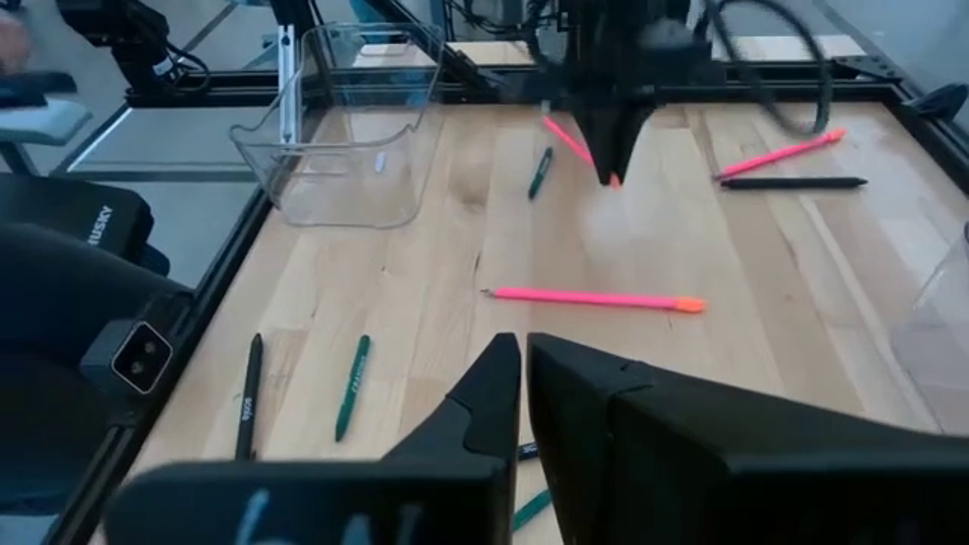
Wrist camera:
> Were the wrist camera rolled upside down about its lens axis, would the pink pencil at <610, 300> show up to the right or left of the black pen at <253, 371>?
Left
> Is pulling the black pen at <253, 371> to the left in the photo a way to move it away from the pink pencil at <610, 300>?
Yes
